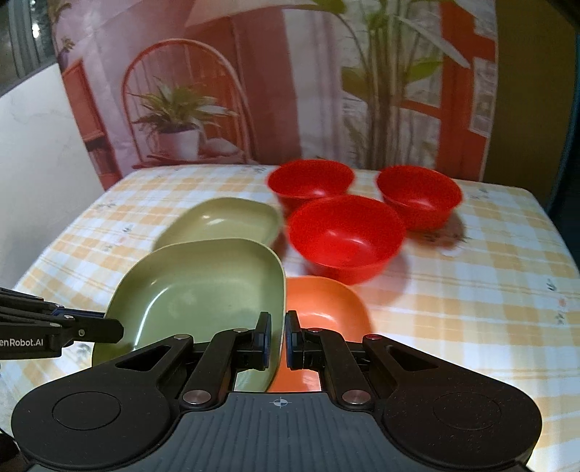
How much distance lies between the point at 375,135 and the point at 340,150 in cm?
8.4

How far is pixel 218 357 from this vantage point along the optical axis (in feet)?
0.248

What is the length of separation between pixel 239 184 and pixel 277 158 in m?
0.179

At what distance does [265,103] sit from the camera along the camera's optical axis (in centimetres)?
51.0

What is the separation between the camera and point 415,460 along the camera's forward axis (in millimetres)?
35

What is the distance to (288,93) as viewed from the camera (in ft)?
1.570

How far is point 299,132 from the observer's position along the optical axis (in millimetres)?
536

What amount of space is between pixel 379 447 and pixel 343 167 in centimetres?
36.3

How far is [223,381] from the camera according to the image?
0.209 feet

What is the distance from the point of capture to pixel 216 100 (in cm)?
53.2

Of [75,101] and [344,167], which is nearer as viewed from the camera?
[344,167]

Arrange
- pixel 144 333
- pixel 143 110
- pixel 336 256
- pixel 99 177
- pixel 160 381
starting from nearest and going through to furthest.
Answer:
pixel 160 381 < pixel 144 333 < pixel 336 256 < pixel 143 110 < pixel 99 177

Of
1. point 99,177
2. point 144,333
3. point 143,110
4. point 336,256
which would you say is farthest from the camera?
point 99,177

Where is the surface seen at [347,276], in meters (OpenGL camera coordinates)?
(0.060, -0.017, -0.235)

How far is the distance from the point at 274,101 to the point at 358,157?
0.211 meters

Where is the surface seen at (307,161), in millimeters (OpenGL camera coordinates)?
(43, 142, -385)

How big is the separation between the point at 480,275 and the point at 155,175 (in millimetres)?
652

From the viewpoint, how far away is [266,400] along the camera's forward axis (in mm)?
57

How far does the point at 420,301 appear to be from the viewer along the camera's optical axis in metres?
0.243

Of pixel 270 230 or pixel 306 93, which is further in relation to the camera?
pixel 306 93

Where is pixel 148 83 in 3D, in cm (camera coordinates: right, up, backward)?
(-33.9, 45.0, -54.0)

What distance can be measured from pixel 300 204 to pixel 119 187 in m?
0.501

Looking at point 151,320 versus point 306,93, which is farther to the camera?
point 306,93
